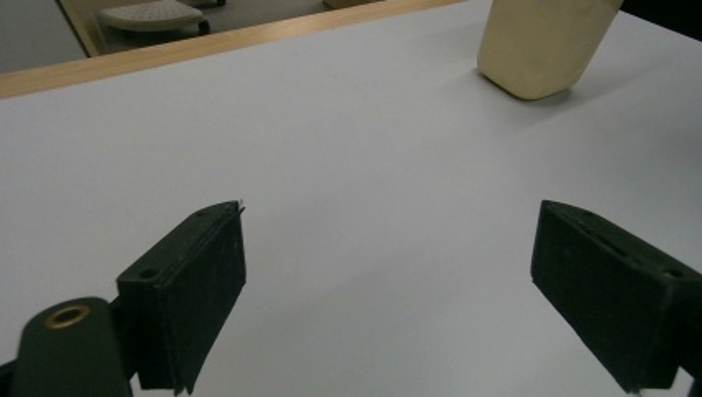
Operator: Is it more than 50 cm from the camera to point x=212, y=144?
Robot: No.
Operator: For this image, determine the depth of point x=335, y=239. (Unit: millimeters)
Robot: 229
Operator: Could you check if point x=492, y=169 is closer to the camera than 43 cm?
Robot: Yes.
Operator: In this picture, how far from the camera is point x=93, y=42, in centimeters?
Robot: 119.9
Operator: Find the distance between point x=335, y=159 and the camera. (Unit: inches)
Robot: 10.9
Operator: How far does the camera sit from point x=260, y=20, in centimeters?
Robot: 181.3
